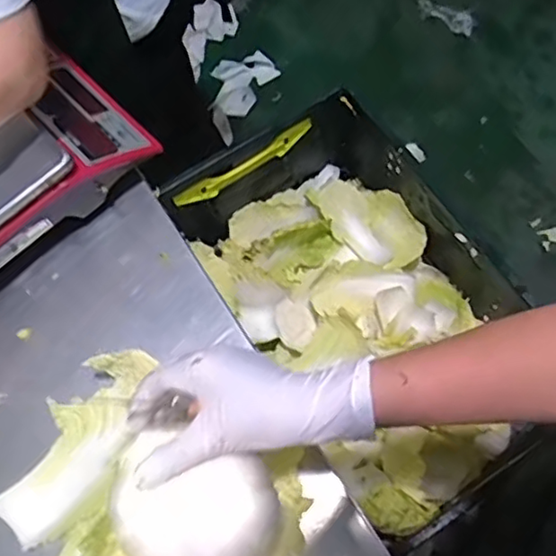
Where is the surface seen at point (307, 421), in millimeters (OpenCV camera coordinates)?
(18, 88, 380)

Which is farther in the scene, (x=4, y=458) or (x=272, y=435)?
(x=4, y=458)

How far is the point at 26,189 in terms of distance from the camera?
1.932 feet

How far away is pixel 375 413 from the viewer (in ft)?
1.221

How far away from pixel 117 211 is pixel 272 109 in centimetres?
108.6

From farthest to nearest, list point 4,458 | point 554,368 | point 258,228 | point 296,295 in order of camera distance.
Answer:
point 258,228 > point 296,295 > point 4,458 > point 554,368

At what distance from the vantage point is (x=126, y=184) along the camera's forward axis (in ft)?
2.294

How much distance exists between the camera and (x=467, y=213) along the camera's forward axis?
1.579m

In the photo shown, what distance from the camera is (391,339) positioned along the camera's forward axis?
37.54 inches

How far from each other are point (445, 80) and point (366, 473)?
126.4 centimetres

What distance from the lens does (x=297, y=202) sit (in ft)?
3.508

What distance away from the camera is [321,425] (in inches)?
14.88

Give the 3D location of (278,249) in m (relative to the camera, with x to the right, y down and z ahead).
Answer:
(0.002, -0.047, 1.031)

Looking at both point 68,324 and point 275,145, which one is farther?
point 275,145

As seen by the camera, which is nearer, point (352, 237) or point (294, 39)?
point (352, 237)

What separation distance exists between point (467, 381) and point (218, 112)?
1.439 meters

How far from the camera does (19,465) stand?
65.2 cm

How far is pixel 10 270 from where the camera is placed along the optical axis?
672 mm

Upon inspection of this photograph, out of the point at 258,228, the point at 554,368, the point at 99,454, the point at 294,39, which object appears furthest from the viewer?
the point at 294,39

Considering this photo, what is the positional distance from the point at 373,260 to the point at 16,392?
0.559 m

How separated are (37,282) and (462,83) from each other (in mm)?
1421

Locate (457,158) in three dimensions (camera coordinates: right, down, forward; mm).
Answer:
(481, -320, 1651)

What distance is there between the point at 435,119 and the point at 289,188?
2.555 feet
